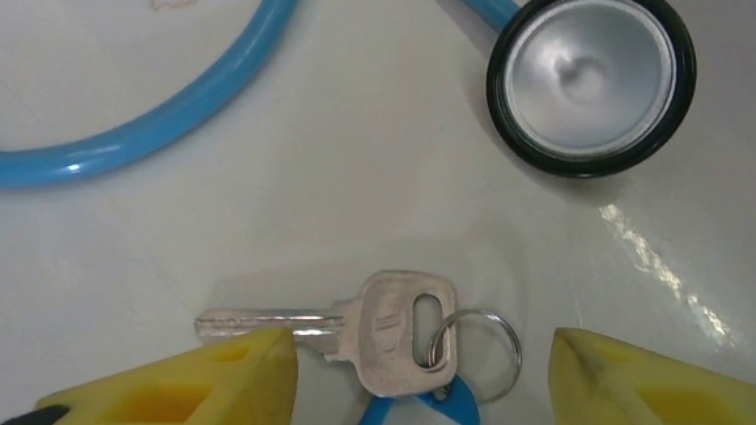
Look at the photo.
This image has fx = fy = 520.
- Measuring how far the key at pixel 364,330 is from the blue stethoscope, with the tape's end hooked on the key at pixel 364,330, which way does the tape run across the photo: left or right?
[A] left [B] right
- B
- From the camera's view, to catch the blue stethoscope before it topples sideways into the key at pixel 364,330, put the support on its right or left side?
[A] right [B] left
- B
- If a printer prints this photo starting from its bottom edge, which of the key at pixel 364,330 or the blue stethoscope gets printed first?
[A] the blue stethoscope [B] the key
- B
- Turn the image a quarter turn anticlockwise: which of the blue stethoscope or the key at pixel 364,330 is then nearer the left-hand edge?
[A] the key [B] the blue stethoscope
- B
